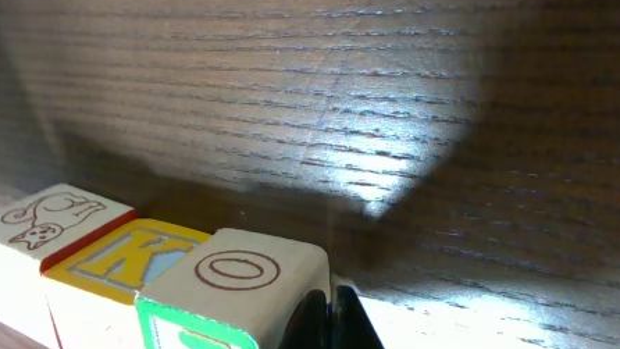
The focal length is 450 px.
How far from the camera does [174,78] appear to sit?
0.336ft

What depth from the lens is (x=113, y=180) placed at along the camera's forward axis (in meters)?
0.13

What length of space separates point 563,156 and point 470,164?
15 millimetres

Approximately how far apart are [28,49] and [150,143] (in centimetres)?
4.5

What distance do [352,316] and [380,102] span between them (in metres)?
0.04

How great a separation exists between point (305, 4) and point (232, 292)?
56mm

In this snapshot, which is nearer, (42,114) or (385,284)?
(385,284)

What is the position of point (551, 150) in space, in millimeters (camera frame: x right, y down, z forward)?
(39, -4, 72)

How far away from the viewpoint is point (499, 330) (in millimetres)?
89

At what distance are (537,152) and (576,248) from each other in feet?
0.06

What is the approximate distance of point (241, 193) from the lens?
10.6cm

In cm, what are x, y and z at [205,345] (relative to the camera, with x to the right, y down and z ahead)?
(-1.9, 3.1, 8.4)

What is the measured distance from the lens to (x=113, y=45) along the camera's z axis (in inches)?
4.23

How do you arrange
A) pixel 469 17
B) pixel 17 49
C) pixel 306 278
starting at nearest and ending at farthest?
1. pixel 469 17
2. pixel 306 278
3. pixel 17 49

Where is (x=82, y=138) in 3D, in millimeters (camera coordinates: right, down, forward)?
(-63, -10, 125)

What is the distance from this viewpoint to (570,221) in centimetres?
7.5

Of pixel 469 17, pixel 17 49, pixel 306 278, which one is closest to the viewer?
pixel 469 17

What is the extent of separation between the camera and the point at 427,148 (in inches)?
3.21

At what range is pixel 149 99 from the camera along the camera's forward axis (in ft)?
0.35

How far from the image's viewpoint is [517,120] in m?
0.07

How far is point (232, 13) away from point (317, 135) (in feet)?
0.10

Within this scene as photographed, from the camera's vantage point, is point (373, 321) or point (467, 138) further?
point (373, 321)
